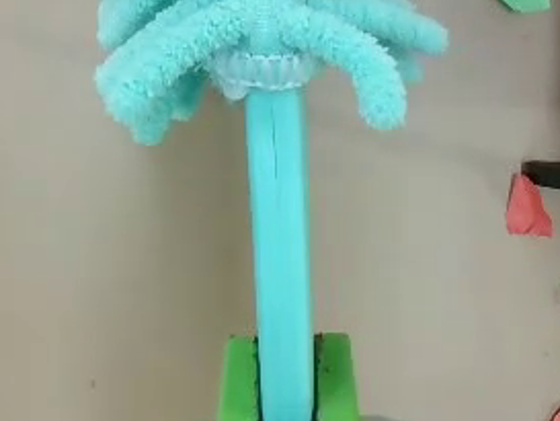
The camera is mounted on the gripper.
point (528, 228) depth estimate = 36.7 centimeters
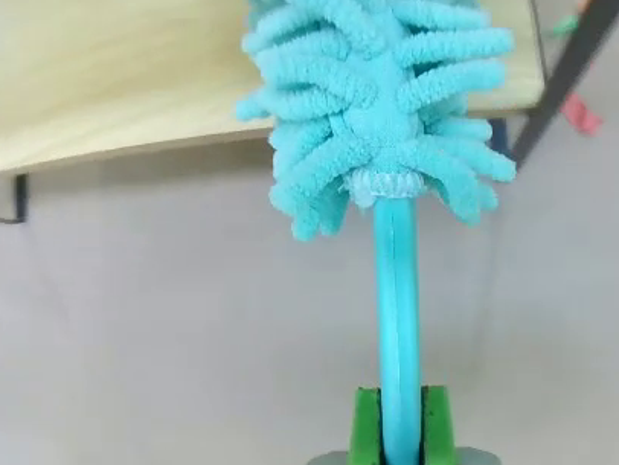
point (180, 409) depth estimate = 40.0 centimeters
